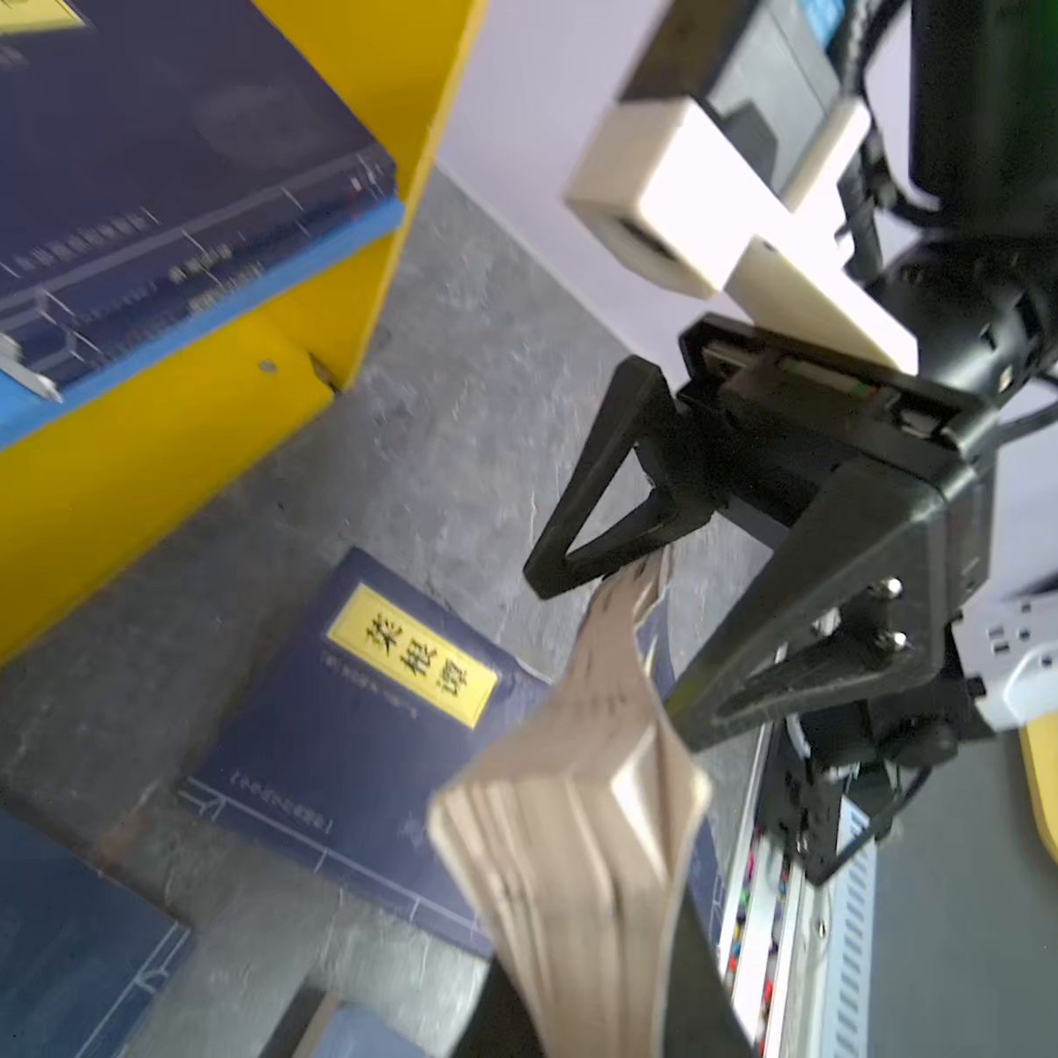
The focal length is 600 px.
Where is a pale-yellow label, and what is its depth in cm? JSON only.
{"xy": [379, 633], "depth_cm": 32.5}
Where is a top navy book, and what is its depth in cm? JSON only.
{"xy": [62, 148], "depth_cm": 19.3}
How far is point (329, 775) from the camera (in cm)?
29.1
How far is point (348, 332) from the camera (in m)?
0.374
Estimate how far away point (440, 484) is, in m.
0.419
